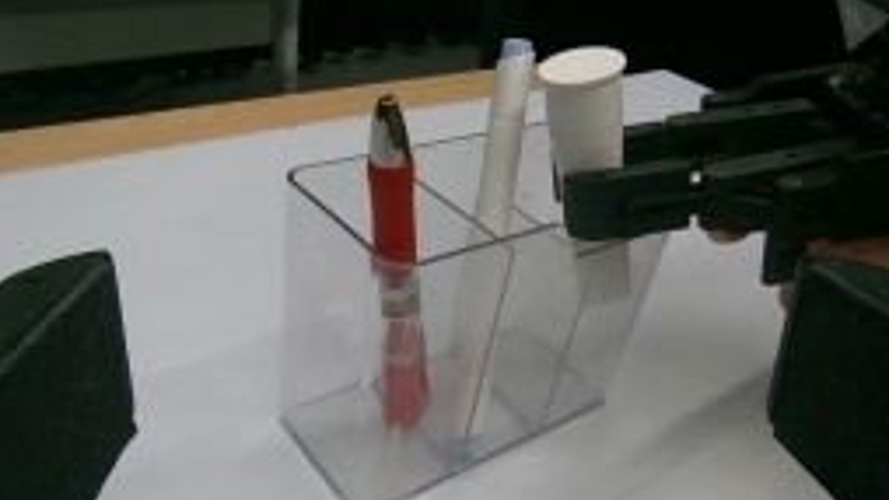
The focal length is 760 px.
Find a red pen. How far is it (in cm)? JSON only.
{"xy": [393, 166], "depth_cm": 18.3}
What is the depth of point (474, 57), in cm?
282.3
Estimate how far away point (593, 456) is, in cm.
29.7
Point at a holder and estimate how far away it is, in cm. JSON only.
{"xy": [533, 295], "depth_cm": 24.0}
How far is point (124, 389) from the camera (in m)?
0.10
